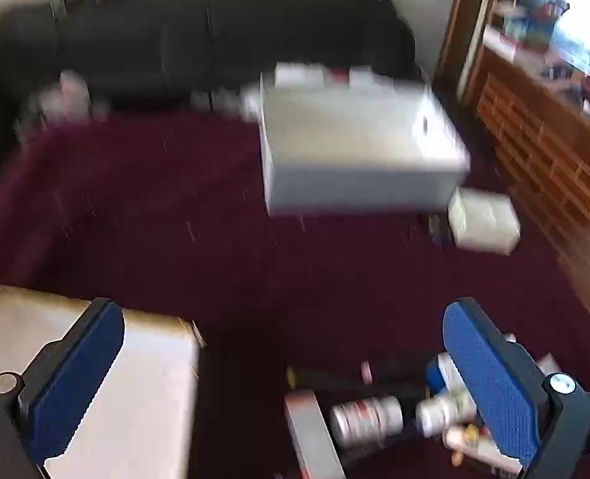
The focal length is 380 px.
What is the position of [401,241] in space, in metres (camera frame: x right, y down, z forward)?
(0.150, 0.004, 0.521)

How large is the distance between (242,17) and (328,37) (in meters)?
0.349

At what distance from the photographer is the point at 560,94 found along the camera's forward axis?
2.995 ft

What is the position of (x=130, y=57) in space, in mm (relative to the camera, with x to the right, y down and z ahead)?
(-609, -663, 1191)

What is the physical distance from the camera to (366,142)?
0.622 m

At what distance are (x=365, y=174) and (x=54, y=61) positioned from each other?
1.336 metres

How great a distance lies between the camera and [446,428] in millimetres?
318

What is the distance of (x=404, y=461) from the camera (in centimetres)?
31.5

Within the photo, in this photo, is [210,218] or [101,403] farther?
[210,218]

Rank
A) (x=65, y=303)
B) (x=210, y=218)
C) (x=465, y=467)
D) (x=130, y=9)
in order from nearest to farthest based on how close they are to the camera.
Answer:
(x=465, y=467) → (x=65, y=303) → (x=210, y=218) → (x=130, y=9)

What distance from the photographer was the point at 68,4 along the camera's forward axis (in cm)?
106.2

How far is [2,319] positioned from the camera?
1.101 feet

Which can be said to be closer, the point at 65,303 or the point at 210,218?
the point at 65,303

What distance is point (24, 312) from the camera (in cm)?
34.9

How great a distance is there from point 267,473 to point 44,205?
46.1cm

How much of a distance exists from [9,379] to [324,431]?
29.3cm

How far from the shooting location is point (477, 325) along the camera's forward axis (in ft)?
0.309

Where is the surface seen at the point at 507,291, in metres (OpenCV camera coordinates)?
(0.299, 0.081, 0.475)

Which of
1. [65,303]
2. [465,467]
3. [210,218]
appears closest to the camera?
[465,467]

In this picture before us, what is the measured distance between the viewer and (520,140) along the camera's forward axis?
3.649 feet

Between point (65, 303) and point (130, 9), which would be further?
point (130, 9)

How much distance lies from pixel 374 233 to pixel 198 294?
25.3 cm

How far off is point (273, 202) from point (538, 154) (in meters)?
0.998
